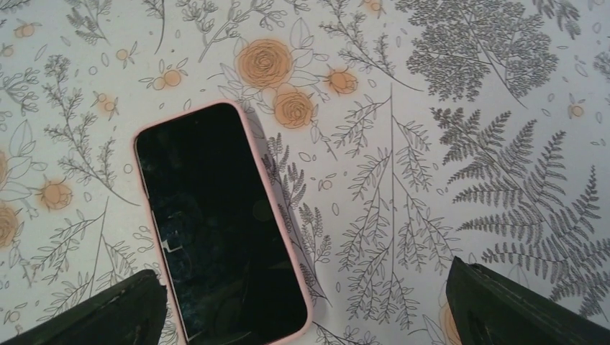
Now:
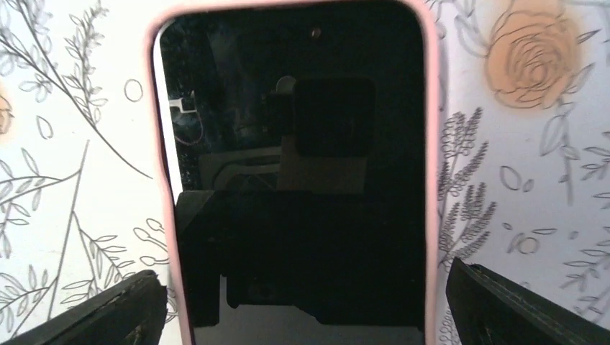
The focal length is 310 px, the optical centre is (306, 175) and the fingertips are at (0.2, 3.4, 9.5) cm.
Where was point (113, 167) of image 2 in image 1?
[121, 205]
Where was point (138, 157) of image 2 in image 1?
[133, 197]
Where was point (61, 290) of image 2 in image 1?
[95, 281]
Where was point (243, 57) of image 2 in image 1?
[171, 138]
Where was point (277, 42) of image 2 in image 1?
[183, 129]
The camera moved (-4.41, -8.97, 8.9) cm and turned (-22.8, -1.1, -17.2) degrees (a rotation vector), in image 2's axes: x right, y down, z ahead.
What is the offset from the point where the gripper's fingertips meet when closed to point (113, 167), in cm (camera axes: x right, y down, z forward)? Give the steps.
In image 1: (121, 205)
Lens distortion: small
Corrected for the turn = (121, 205) rotated by (22.8, 1.1, 17.2) degrees = (133, 20)
Disparity in y = 20 - 167 = -147 px
Pixels from centre = 20 - 175 = -155 px
Depth = (focal length * move down - pixels from centre * move ahead) / disparity = (310 * (-8.97) - (-155) * 8.9) / (-147) = (-2780.7 - (-1379.5)) / (-147) = -1401.2 / (-147) = 9.5 cm
Right of the camera = (x - centre x) * depth / focal length = (113 - 306) * 9.5 / 310 = -5.9 cm
Down from the camera = (y - centre y) * depth / focal length = (167 - 175) * 9.5 / 310 = -0.2 cm
Offset = (right, down, depth) - fingertips = (-5.9, -0.2, 9.5) - (0.2, 3.4, 9.5) = (-6.1, -3.6, 0.0) cm
Between the fingers? no
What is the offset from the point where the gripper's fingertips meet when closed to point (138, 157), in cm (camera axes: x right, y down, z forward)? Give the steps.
In image 1: (133, 197)
Lens distortion: small
Corrected for the turn = (133, 197) rotated by (22.8, 1.1, 17.2) degrees = (147, 15)
Disparity in y = 15 - 157 = -142 px
Pixels from centre = 15 - 175 = -160 px
Depth = (focal length * move down - pixels from centre * move ahead) / disparity = (310 * (-8.97) - (-160) * 8.9) / (-142) = (-2780.7 - (-1424)) / (-142) = -1356.7 / (-142) = 9.6 cm
Right of the camera = (x - centre x) * depth / focal length = (138 - 306) * 9.6 / 310 = -5.2 cm
Down from the camera = (y - centre y) * depth / focal length = (157 - 175) * 9.6 / 310 = -0.6 cm
Offset = (right, down, depth) - fingertips = (-5.2, -0.6, 9.6) - (0.2, 3.4, 9.5) = (-5.4, -4.0, 0.1) cm
Between the fingers? no
